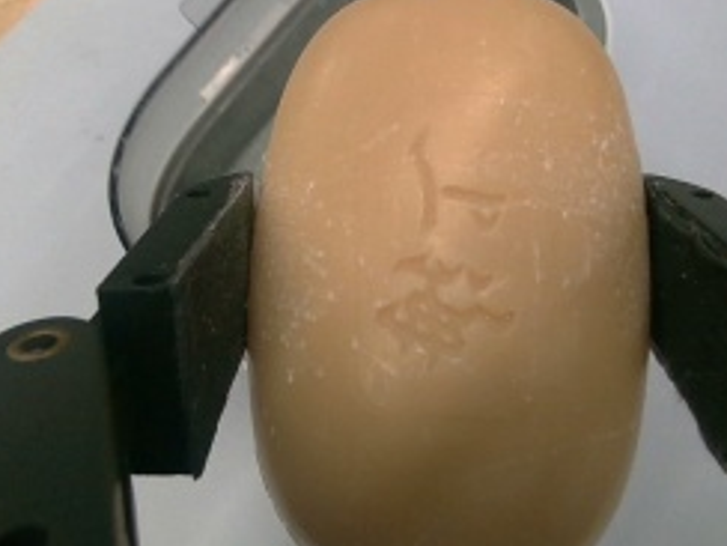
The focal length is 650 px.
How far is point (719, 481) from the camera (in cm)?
17.7
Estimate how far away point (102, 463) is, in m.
0.05
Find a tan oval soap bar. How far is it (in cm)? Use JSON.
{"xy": [448, 296], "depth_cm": 7.5}
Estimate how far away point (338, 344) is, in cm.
7.7
